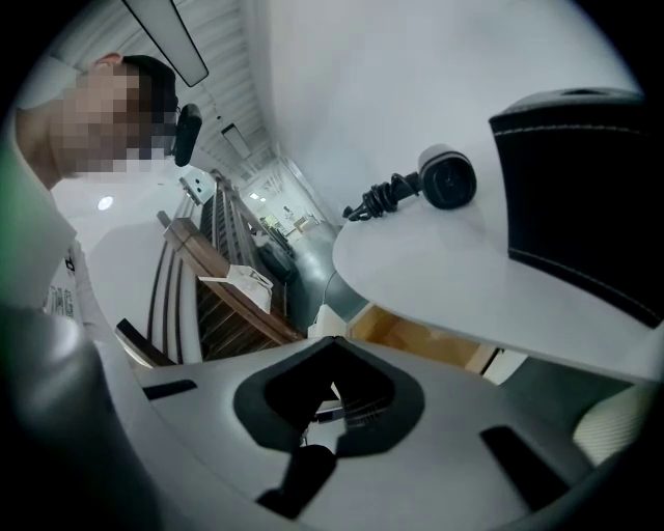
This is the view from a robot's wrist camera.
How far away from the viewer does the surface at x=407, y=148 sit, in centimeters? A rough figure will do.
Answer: 62
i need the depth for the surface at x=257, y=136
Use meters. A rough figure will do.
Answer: 2.48
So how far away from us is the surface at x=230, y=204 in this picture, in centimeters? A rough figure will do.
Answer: 213
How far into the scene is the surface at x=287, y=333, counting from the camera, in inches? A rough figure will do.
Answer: 44
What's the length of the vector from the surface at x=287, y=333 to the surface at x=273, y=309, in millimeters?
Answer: 214
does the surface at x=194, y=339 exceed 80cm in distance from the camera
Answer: yep
